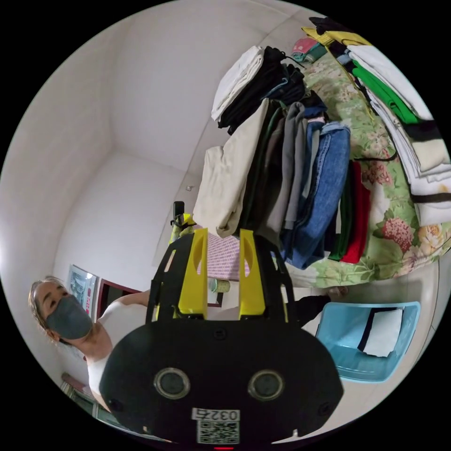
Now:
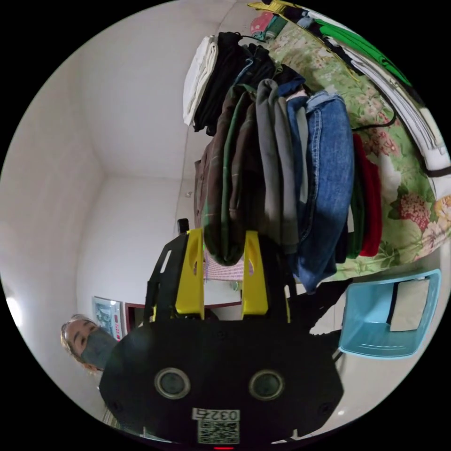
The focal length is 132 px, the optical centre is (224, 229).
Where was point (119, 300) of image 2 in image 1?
[97, 275]
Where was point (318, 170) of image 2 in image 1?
[320, 175]
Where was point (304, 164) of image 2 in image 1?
[310, 169]
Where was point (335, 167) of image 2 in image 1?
[332, 174]
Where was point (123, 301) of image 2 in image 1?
[100, 277]
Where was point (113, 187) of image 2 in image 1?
[118, 162]
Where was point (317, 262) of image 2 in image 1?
[310, 240]
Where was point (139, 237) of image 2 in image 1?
[131, 217]
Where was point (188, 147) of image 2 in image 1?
[201, 142]
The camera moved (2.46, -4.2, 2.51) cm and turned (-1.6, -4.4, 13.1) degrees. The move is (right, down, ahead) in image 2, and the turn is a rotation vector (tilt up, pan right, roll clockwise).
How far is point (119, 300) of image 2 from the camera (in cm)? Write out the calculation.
Match in image 1: (97, 275)
Lens distortion: too large to triangulate
Estimated depth: about 140.0 cm
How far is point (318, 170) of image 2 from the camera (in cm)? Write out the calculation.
Match in image 1: (320, 175)
Lens distortion: too large to triangulate
Estimated depth: about 9.3 cm
